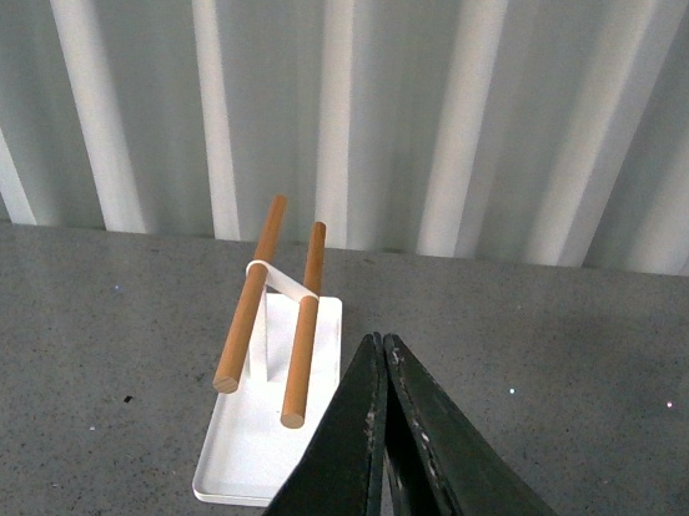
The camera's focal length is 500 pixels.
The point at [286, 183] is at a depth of 67.3 cm.
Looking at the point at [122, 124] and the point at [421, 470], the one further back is the point at [122, 124].
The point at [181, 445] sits 39.8 cm from the camera.
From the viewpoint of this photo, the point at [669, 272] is 68.2 cm away.
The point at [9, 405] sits 41.9 cm from the camera.
